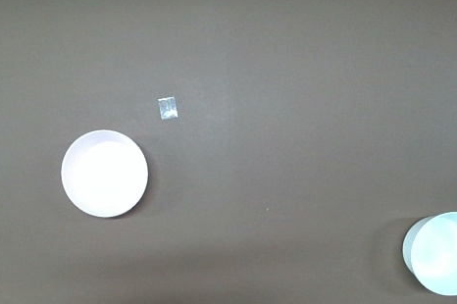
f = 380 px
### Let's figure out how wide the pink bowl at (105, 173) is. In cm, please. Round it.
Around 12 cm.

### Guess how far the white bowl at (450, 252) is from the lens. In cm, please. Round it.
Around 56 cm.

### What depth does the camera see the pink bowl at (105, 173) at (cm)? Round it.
Around 56 cm.

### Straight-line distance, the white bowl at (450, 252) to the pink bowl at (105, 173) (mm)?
Around 528 mm.

